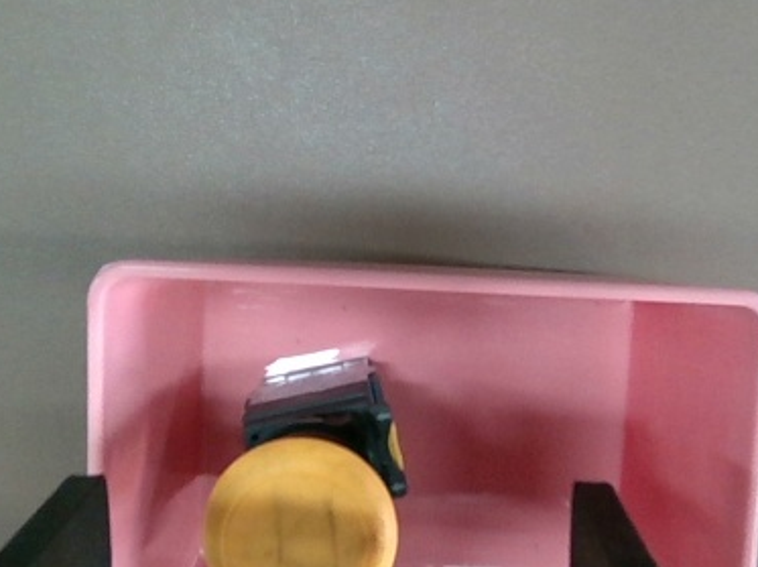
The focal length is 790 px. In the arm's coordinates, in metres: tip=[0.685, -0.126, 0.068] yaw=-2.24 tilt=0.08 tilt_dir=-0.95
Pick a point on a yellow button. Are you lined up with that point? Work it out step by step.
Yellow button: pixel (299, 529)
Going straight down, the gripper lands at: (347, 500)
Offset right in the image ≈ -0.009 m
Offset up in the image ≈ 0.000 m
Image right, in the arm's axes = (cos(yaw), sin(yaw)) = (cos(-2.24), sin(-2.24)) = (-0.620, -0.784)
Image up, in the arm's axes = (-sin(yaw), cos(yaw)) = (0.784, -0.620)
Move = offset right · image right + offset up · image up = -0.009 · (-0.620, -0.784) + 0.000 · (0.784, -0.620) = (0.006, 0.007) m
Goal = tip + move = (0.685, -0.126) + (0.006, 0.007) = (0.691, -0.119) m
Distance to move = √(0.006² + 0.007²) = 0.009 m
Lined up (within 0.02 m)? 0.009 < 0.02, so yes
